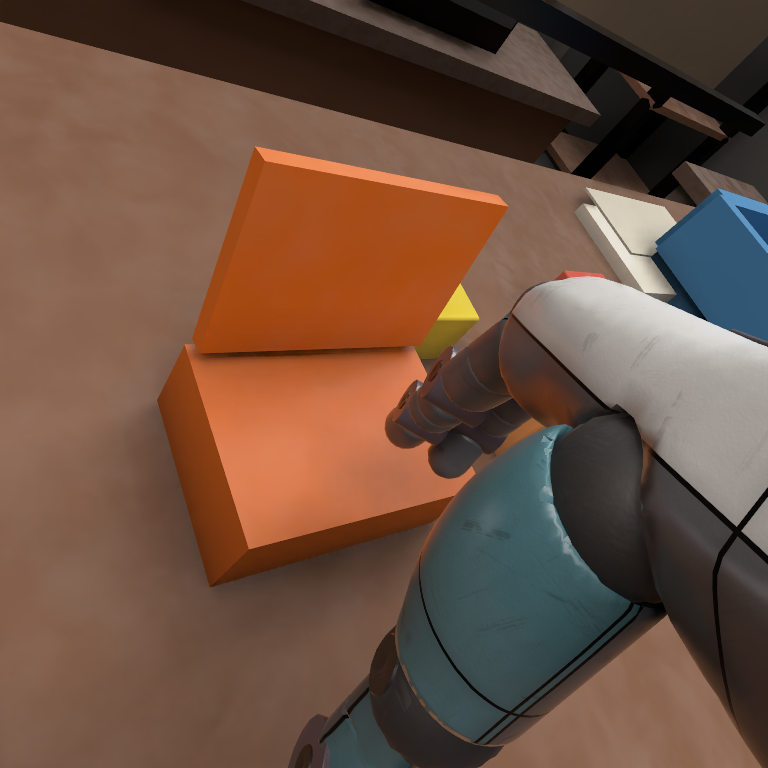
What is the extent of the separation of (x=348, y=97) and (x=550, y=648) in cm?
174.7

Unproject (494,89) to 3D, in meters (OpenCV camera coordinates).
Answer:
(0.319, -0.851, 1.751)

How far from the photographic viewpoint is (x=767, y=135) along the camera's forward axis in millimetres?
2401

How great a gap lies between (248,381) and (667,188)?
271.4 cm

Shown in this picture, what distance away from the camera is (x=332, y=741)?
0.447ft

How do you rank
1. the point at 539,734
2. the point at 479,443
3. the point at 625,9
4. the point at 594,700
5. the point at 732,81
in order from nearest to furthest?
the point at 479,443
the point at 539,734
the point at 594,700
the point at 625,9
the point at 732,81

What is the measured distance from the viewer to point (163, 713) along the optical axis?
24.0 centimetres

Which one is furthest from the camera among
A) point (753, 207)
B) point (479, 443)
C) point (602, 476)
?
point (753, 207)

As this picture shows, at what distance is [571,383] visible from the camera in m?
0.112

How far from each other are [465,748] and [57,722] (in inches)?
7.18

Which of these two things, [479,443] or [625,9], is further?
[625,9]

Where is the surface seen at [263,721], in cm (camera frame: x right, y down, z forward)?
(-5.1, 14.4, 25.8)

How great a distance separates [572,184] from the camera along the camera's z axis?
808 mm

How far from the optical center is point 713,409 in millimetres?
83

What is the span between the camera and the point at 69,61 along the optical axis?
0.421 m

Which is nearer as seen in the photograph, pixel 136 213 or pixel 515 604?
pixel 515 604

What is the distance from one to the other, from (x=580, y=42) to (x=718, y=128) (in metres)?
1.963

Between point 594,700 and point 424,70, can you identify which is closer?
point 594,700

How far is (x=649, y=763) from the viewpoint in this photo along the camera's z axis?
35.2 cm

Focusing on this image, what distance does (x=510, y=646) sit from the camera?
9.8cm

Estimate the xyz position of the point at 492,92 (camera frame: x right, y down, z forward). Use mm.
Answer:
(327, -880, 1828)

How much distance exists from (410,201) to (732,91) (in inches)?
112.74

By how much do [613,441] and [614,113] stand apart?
10.681 ft
